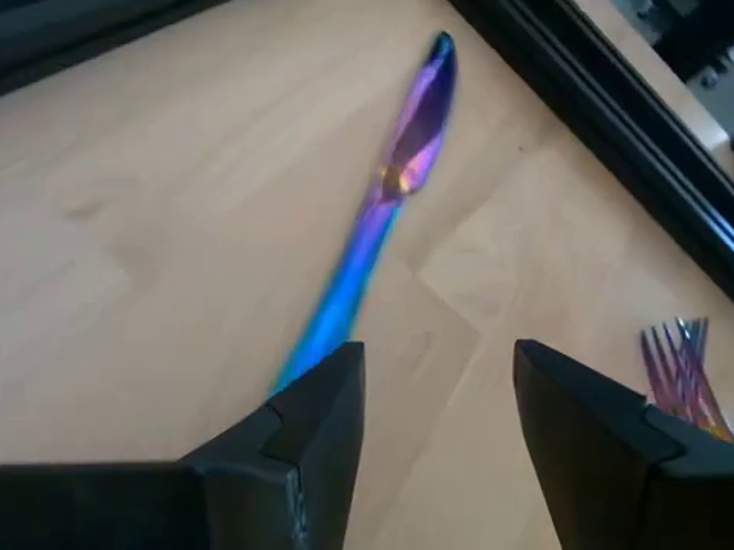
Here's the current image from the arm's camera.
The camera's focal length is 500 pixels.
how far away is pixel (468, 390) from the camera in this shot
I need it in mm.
About 177 millimetres
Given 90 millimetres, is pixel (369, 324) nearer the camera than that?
No
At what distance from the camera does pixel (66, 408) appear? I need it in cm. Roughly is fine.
About 12 centimetres
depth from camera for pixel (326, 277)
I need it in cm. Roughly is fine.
About 17 centimetres
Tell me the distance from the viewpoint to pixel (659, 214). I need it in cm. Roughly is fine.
About 27 centimetres
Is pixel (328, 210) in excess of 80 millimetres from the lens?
Yes
